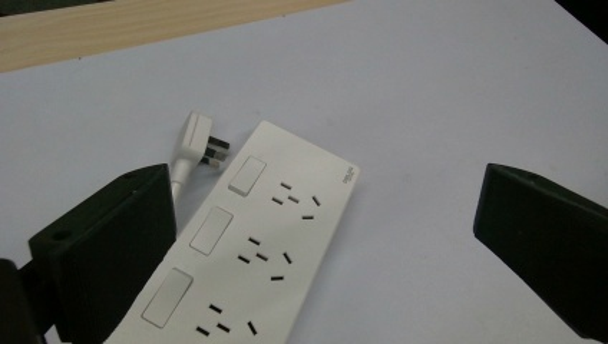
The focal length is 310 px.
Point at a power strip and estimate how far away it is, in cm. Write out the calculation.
Position in the image: (222, 295)
Opposite edges: (188, 225), (302, 303)
Span in pixels = sqrt((302 - 188)^2 + (303 - 225)^2) = 138 px
True span ≈ 8.4 cm
Distance = focal length * true span / span in pixels = 310 * 8.4 / 138 = 18.9 cm
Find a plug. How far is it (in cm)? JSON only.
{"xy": [200, 148], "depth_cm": 21.3}
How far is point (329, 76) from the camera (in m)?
0.303
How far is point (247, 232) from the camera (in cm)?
19.7
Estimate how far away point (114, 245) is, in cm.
6.6
